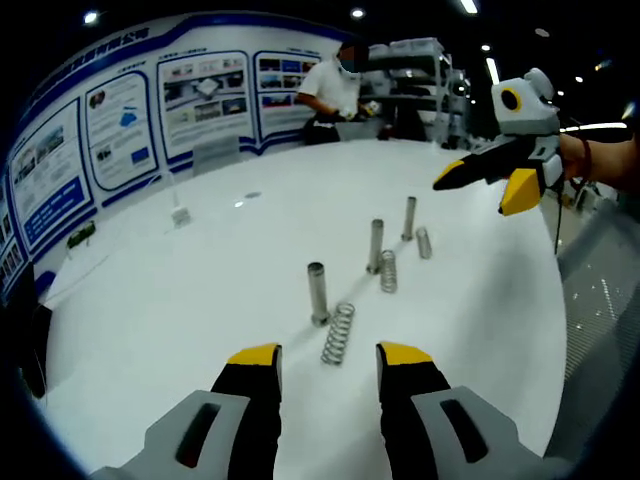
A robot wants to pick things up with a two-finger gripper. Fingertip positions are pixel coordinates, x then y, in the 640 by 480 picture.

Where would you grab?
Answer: [[356, 249], [394, 248]]

